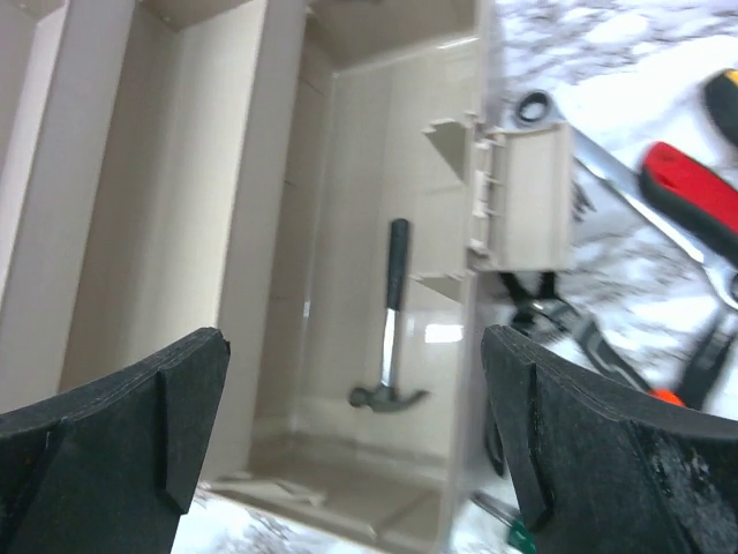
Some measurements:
Question: Estimate the distance that separates point column 341, row 226 and point column 436, row 85.
A. 16 cm
B. 11 cm
Answer: A.

Question: Point column 341, row 226 or point column 626, row 301: which one is nearer the camera?
A. point column 341, row 226
B. point column 626, row 301
Answer: B.

Question: the depth at point column 468, row 456?
A. 28 cm
B. 131 cm
C. 60 cm
D. 286 cm
Answer: A.

Question: the depth at point column 559, row 57?
A. 37 cm
B. 74 cm
Answer: A.

Question: Of point column 564, row 197 and point column 436, row 85, which lies nearer to the camera?
A. point column 564, row 197
B. point column 436, row 85
Answer: A.

Question: How far from the camera would you say point column 645, row 523 is? Report lengths in cm.
Answer: 6 cm

